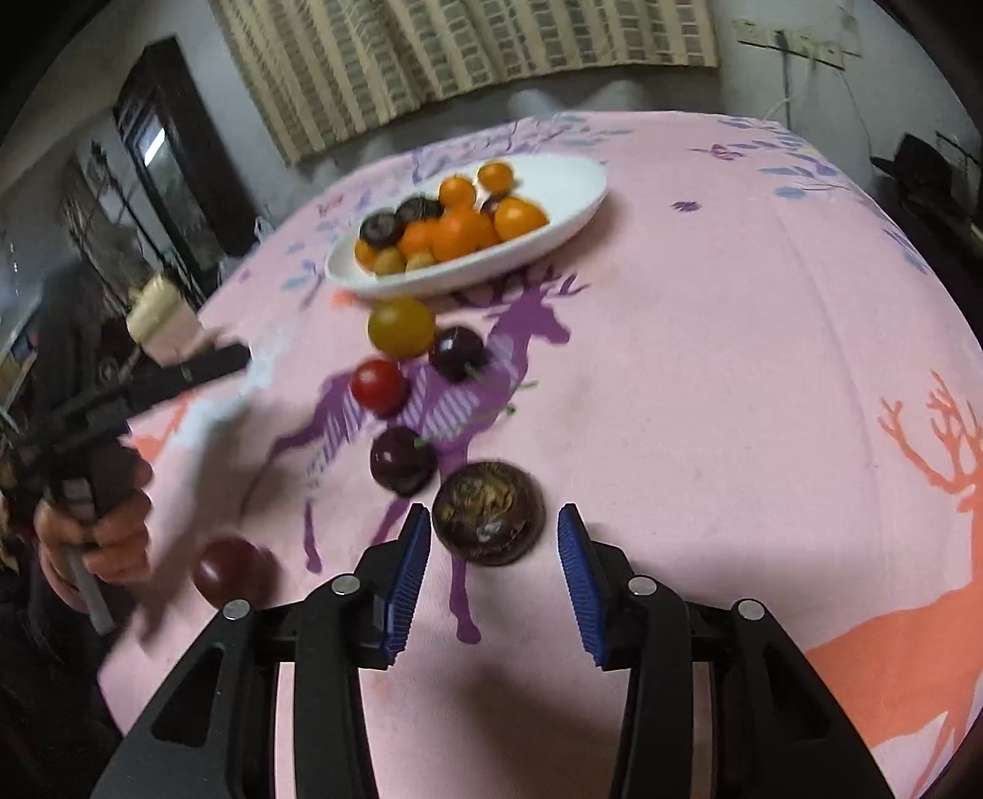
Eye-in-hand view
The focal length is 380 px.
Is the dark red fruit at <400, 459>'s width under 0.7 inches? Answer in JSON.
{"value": false}
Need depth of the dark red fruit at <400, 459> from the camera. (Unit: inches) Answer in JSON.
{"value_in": 6.2}
